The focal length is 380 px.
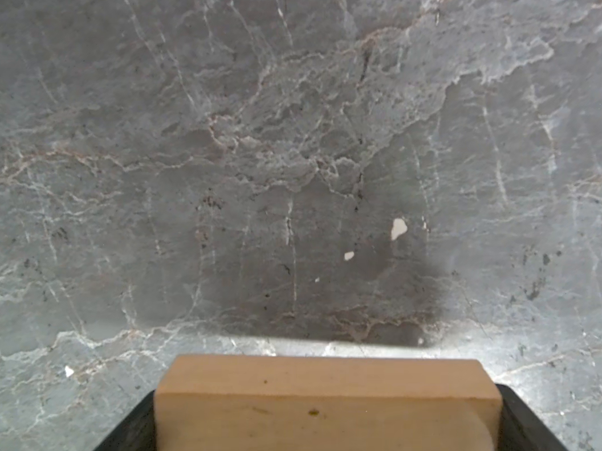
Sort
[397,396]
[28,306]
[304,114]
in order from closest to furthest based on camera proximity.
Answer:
1. [397,396]
2. [304,114]
3. [28,306]

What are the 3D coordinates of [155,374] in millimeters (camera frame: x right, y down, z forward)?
(-45, 43, 129)

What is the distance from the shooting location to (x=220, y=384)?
9.0cm

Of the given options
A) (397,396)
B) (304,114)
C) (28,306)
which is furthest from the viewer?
(28,306)

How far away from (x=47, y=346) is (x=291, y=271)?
0.266 ft

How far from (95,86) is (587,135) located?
14.0 cm

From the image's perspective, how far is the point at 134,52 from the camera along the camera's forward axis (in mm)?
109

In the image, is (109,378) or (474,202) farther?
(109,378)

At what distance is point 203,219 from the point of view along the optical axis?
11.7 centimetres

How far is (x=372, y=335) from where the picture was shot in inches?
4.68

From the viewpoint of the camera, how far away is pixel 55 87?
0.113 m

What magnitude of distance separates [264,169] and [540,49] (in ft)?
0.272

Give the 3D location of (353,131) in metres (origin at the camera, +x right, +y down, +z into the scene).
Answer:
(0.015, -0.025, 0.107)

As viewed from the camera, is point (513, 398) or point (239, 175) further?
point (239, 175)

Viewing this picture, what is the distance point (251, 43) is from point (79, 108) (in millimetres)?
53

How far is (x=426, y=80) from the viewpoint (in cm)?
10.2

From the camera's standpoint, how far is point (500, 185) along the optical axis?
0.106 m

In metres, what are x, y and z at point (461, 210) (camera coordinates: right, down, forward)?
(0.047, -0.004, 0.109)

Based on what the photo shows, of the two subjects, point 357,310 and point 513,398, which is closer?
point 513,398

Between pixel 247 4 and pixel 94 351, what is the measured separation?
0.109 metres

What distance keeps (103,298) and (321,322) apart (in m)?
0.067

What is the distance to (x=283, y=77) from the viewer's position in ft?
0.348

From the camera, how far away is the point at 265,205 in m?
0.114
